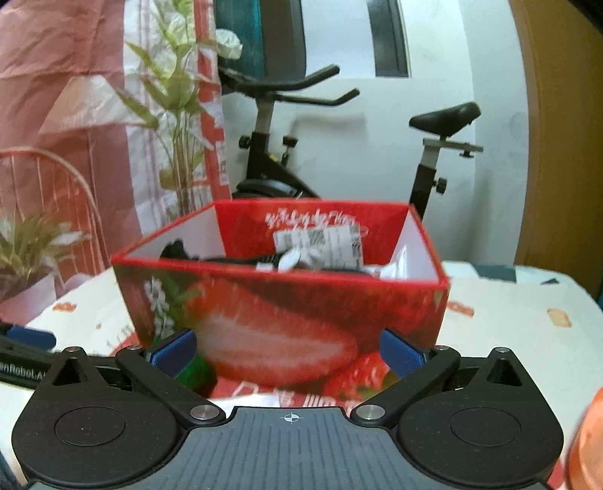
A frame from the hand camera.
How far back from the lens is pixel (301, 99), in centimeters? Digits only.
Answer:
103.7
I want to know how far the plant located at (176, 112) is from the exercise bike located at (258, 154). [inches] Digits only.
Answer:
14.7
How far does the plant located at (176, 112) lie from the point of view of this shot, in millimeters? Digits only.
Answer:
661
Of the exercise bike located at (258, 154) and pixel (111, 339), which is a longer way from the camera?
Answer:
exercise bike located at (258, 154)
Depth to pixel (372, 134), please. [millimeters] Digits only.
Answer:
1063
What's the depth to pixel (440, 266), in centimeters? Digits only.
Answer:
19.0
